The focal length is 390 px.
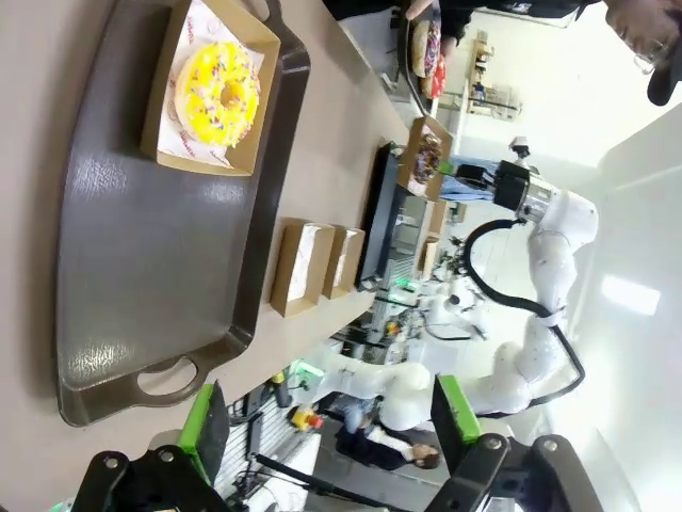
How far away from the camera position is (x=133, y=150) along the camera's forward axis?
26.3cm

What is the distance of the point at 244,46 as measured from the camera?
0.335m

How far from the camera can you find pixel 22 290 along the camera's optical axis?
0.646 feet

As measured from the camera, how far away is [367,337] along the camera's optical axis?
2.698 m

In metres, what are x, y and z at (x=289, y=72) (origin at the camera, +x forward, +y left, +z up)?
(0.429, 0.062, 0.230)

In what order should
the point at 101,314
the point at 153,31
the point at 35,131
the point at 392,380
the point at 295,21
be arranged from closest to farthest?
the point at 35,131 < the point at 153,31 < the point at 101,314 < the point at 295,21 < the point at 392,380

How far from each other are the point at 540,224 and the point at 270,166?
0.536 metres

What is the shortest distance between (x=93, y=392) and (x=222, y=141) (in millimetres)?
244

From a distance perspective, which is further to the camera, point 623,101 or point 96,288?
point 623,101

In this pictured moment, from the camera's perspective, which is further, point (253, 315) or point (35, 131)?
point (253, 315)

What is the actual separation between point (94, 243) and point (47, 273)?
0.149 feet

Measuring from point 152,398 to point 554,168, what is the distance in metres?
4.357

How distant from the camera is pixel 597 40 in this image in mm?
3210

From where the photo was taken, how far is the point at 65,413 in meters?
0.222

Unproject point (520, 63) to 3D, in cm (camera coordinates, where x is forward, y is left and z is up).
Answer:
(384.8, -215.6, 236.1)

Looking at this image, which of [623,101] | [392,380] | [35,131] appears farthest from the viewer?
[623,101]

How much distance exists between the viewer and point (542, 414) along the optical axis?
3269 millimetres

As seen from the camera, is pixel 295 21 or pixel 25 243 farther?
pixel 295 21

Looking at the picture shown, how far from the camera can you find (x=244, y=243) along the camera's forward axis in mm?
455

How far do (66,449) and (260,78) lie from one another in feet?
1.286

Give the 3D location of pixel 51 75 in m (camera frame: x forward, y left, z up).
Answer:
(0.176, 0.184, 0.119)

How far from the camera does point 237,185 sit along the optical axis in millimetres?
409

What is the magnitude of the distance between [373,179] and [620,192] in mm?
3132
